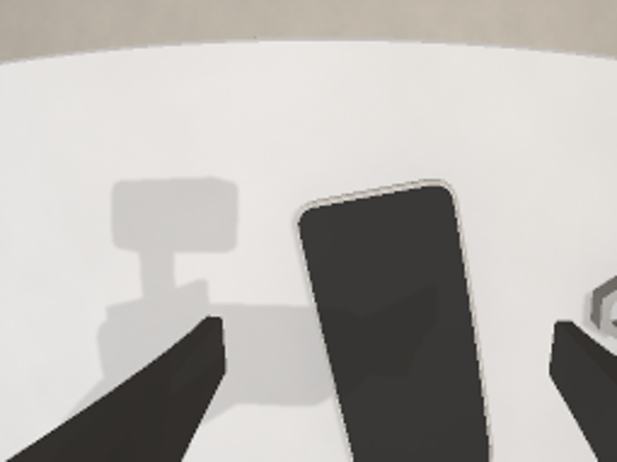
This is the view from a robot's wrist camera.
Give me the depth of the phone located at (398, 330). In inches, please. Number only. 9.6
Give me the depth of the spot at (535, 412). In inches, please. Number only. 9.9
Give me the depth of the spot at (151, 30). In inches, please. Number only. 36.8
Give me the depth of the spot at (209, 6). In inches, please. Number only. 36.0
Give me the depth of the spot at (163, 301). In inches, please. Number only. 10.5
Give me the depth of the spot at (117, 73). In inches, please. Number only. 9.8
